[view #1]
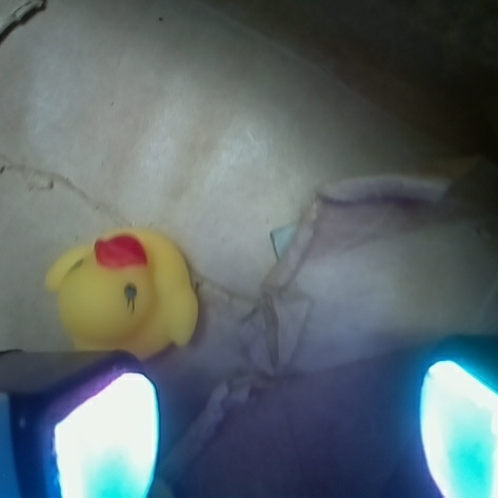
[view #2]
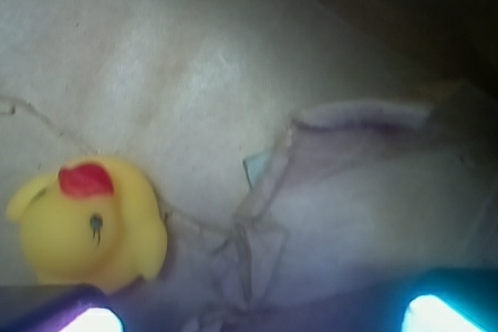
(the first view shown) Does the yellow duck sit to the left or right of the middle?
left
